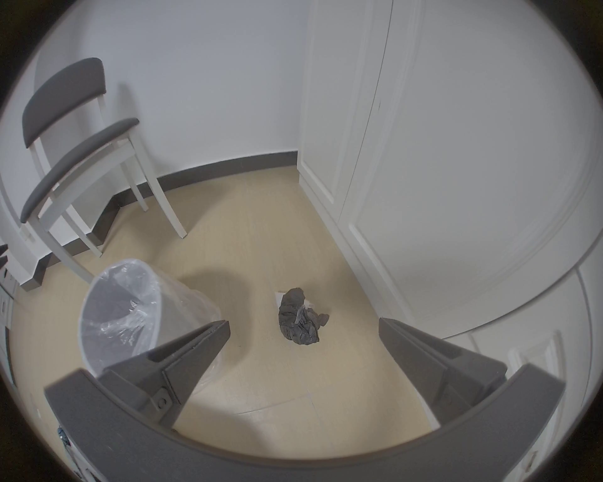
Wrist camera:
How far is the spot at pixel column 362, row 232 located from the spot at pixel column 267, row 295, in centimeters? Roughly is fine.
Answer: 32 centimeters.
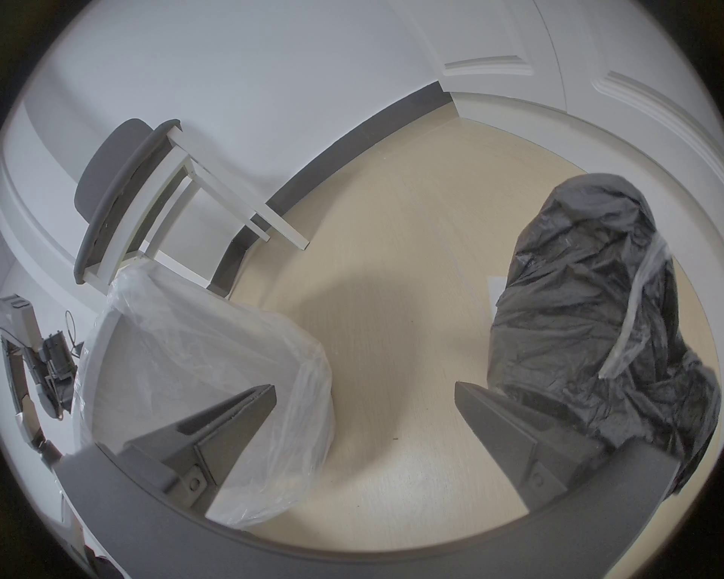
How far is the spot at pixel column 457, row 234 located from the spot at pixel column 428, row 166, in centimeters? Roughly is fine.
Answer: 23 centimeters.
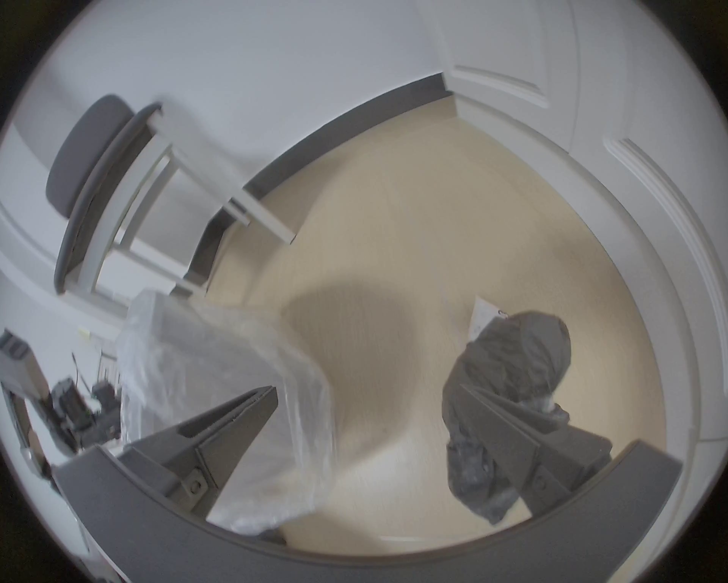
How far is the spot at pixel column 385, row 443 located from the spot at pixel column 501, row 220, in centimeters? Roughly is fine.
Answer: 36 centimeters.
